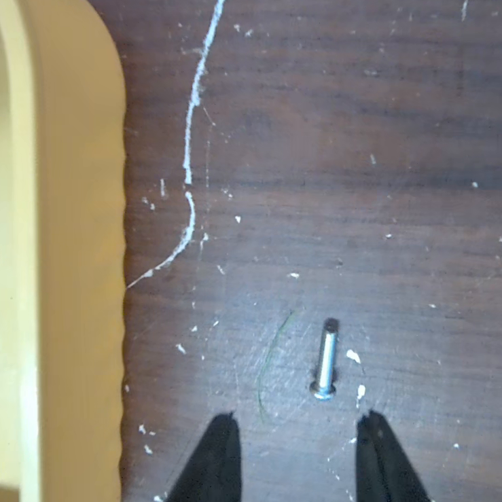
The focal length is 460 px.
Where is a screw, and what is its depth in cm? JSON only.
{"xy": [323, 389], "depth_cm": 17.0}
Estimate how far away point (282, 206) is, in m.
0.165
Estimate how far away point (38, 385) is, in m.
0.102
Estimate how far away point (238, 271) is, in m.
0.170
